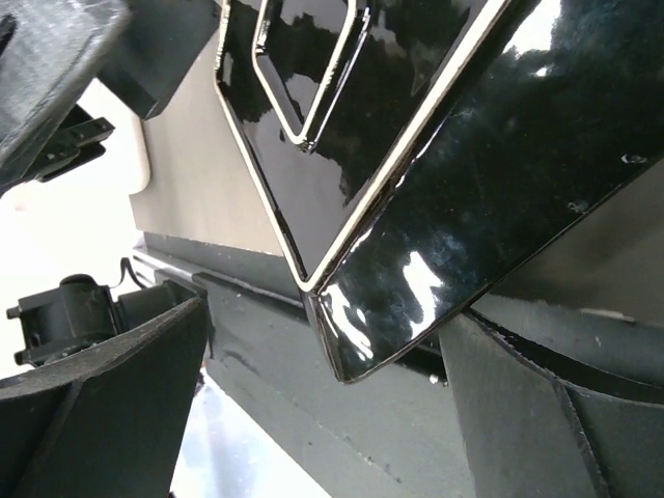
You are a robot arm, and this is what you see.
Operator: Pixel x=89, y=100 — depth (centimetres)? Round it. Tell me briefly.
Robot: Roughly 42cm from the viewpoint.
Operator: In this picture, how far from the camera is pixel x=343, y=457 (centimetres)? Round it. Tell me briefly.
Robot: 24cm, roughly.
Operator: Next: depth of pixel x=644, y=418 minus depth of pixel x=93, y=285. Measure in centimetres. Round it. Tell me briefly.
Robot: That's about -37cm.
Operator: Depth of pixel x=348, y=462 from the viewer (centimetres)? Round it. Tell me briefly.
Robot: 23cm from the camera.
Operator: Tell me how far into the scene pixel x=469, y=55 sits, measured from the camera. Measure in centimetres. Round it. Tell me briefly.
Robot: Roughly 10cm from the viewpoint.
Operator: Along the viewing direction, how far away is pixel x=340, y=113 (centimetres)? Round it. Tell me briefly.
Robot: That's 15cm.
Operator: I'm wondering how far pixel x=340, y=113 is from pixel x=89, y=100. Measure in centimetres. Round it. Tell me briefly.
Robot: 39cm or so.
